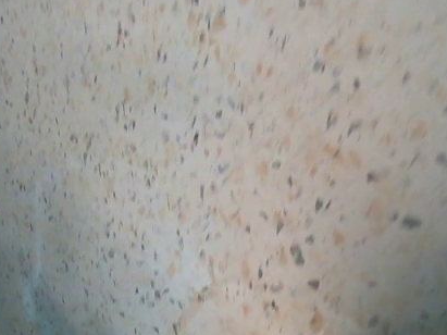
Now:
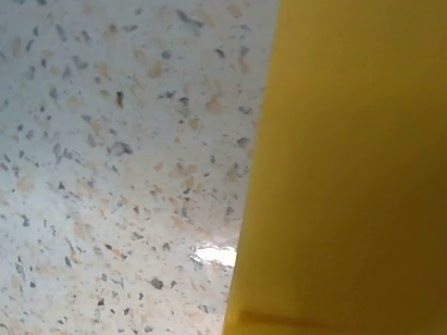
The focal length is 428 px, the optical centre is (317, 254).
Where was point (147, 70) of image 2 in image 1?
out of view
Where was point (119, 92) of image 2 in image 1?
out of view
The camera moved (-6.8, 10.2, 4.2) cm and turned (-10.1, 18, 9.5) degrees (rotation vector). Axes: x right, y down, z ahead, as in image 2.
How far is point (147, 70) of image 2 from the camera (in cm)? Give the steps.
In image 1: out of view, so can't triangulate
Depth: about 9.7 cm
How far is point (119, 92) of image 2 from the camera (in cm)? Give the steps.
In image 1: out of view, so can't triangulate
Depth: about 10.1 cm
